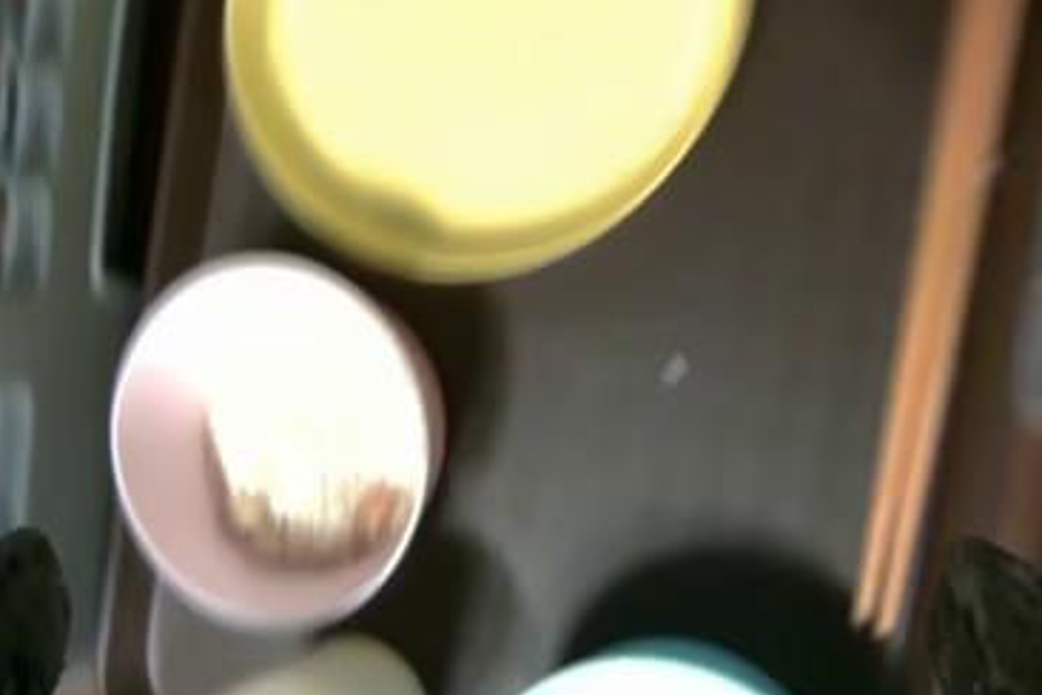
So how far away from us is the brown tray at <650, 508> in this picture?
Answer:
12.2 in.
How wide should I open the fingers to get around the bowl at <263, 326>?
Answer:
4.6 in.
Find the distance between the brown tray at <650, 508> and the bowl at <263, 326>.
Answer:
5.9 in.
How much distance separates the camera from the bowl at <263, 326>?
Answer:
13.1 in.
